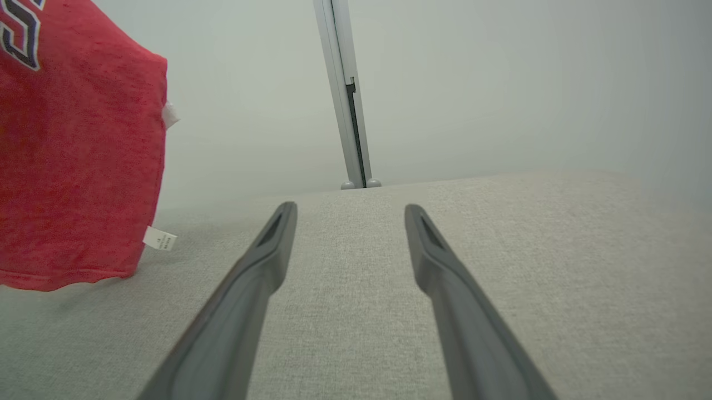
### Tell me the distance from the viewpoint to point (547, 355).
16.6 centimetres.

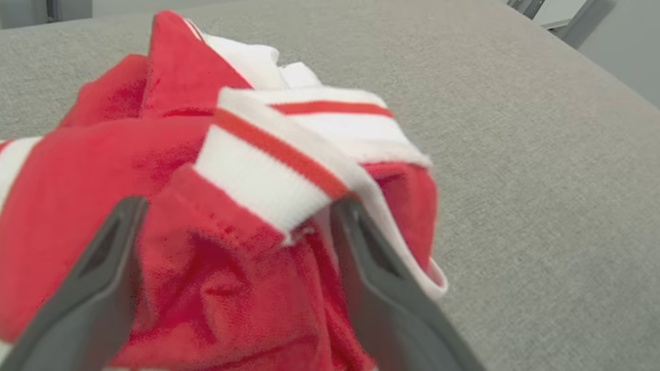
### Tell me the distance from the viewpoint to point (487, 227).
28.2 centimetres.

